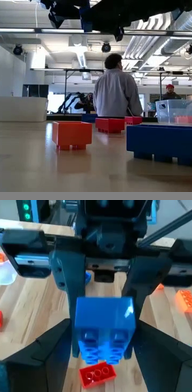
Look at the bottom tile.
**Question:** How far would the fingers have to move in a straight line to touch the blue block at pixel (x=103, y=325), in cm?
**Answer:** 2.4

